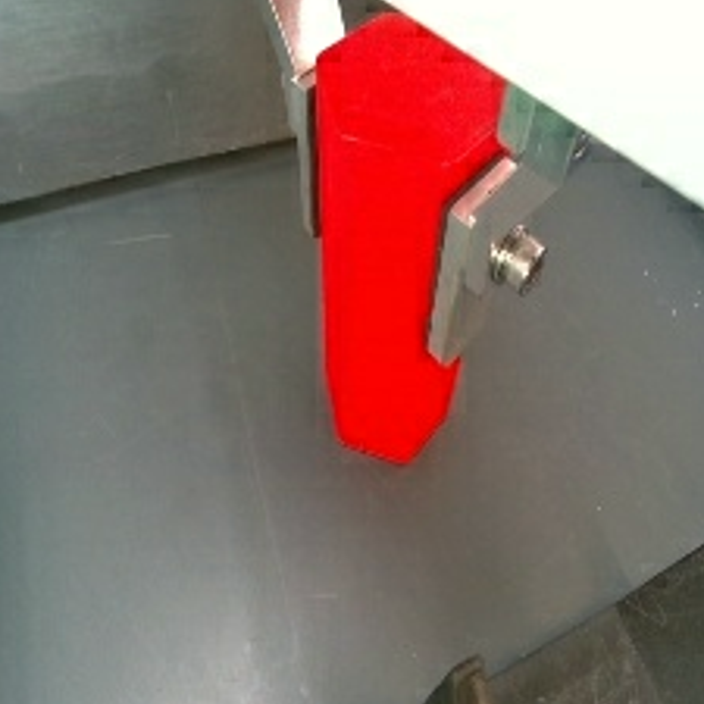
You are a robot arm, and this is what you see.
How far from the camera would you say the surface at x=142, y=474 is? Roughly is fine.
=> 18 centimeters
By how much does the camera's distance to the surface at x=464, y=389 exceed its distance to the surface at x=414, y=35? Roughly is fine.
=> 6 centimeters
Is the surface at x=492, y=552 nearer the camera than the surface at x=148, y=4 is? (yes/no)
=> yes
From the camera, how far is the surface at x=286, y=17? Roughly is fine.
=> 13 centimeters
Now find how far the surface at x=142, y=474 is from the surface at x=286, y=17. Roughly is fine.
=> 13 centimeters
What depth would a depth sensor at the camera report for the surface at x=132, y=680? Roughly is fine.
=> 15 centimeters
